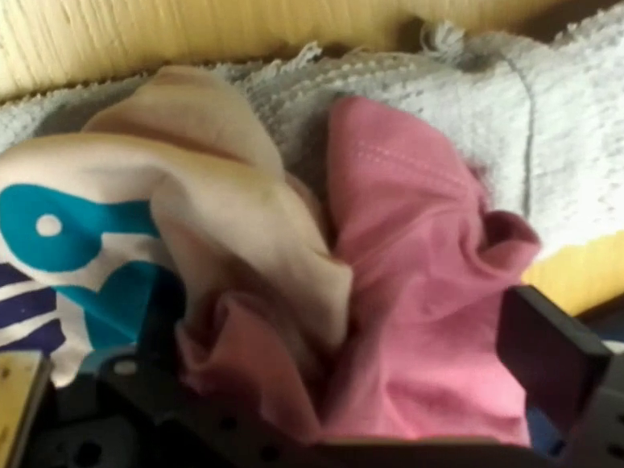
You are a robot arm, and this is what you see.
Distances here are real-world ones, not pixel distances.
| the point at [287, 242] distance from the point at [138, 437] | 5.5 centimetres. |
| estimated depth of the point at [47, 130] | 17.3 centimetres. |
| the point at [287, 242]-the point at [555, 149] closer to camera | The point at [287, 242]. |
